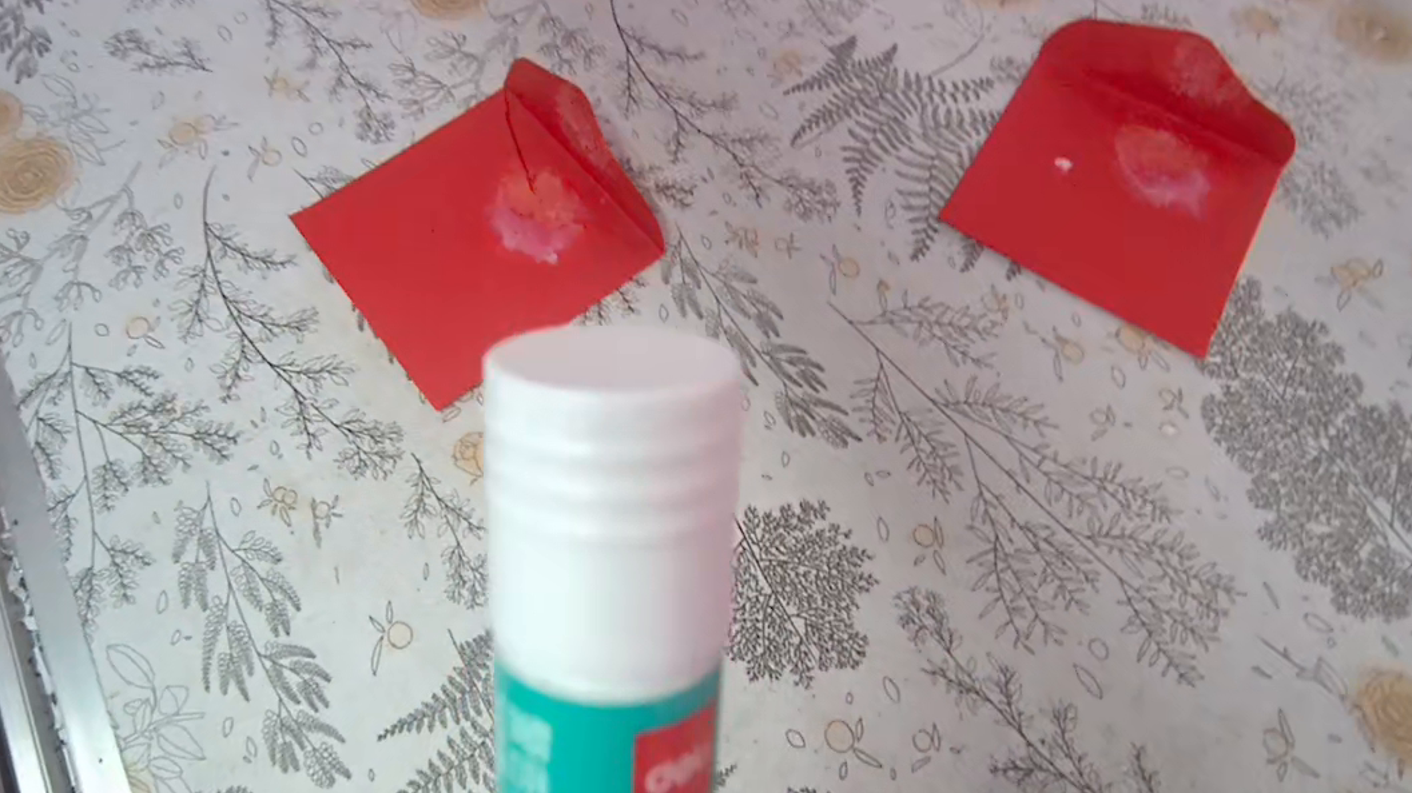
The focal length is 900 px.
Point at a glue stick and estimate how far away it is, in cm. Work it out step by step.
Position in the image: (607, 625)
Edge pixels: (500, 787), (711, 787)
Size in the image = 711 - 500 = 211 px
Actual size ≈ 1.7 cm
Distance from the camera = focal length · actual size / size in the image = 900 · 1.7 / 211 = 7.3 cm
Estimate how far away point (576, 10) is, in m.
0.41
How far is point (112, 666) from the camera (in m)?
0.27
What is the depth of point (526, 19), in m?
0.41
